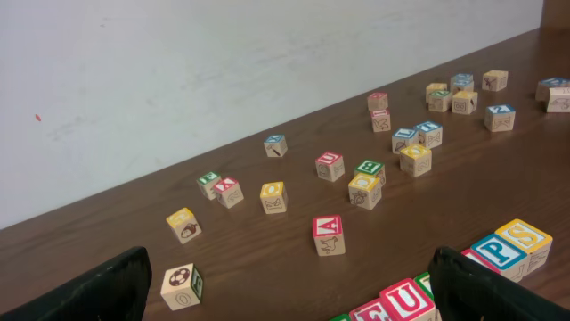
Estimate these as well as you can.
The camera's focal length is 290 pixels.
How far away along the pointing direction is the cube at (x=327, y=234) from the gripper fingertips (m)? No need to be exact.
0.16 meters.
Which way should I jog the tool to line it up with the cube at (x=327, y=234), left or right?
Right.
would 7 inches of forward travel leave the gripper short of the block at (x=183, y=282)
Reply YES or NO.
NO.
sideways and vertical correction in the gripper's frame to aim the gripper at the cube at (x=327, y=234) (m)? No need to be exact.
0.04 meters to the right and 0.13 meters down.
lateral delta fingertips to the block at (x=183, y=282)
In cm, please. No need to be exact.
10 centimeters to the left.
